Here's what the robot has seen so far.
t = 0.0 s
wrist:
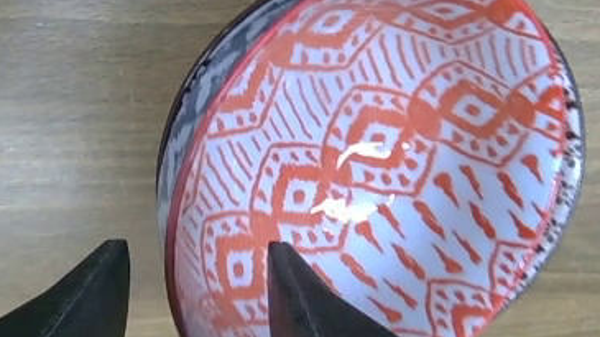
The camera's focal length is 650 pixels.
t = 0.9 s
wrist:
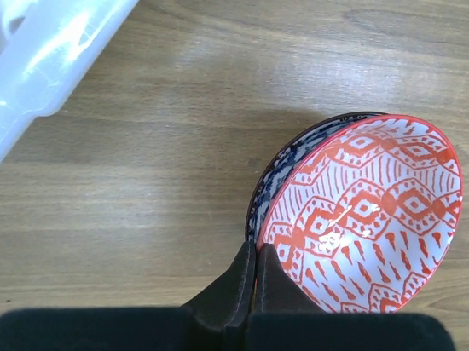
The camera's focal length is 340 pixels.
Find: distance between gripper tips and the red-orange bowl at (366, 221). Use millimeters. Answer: 82mm
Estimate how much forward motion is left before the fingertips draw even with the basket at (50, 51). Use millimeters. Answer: 7mm
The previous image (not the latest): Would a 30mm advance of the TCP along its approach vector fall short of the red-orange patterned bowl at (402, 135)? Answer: Yes
